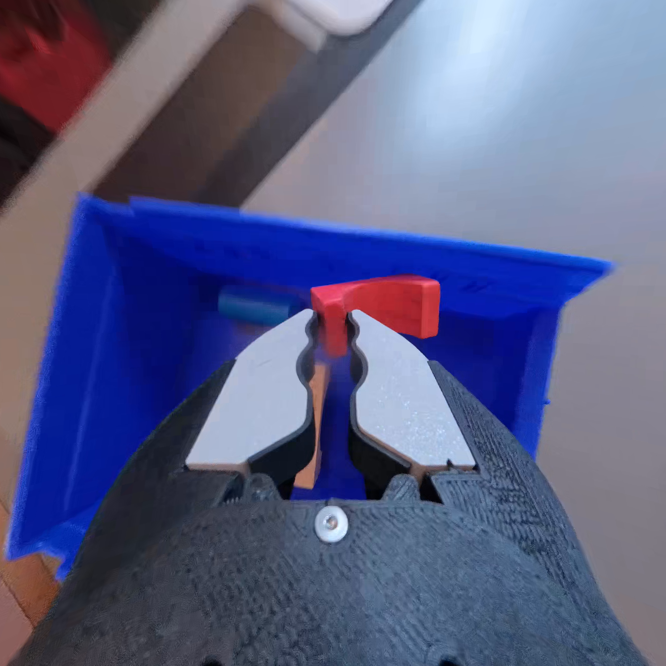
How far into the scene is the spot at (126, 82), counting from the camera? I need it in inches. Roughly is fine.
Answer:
11 inches
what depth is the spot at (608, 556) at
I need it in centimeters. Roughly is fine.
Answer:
20 centimeters
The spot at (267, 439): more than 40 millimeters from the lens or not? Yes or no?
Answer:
yes
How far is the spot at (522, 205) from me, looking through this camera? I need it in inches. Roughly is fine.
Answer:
9 inches
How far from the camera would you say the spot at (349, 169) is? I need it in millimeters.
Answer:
245 millimeters
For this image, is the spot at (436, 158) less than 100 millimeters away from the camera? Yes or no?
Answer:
no
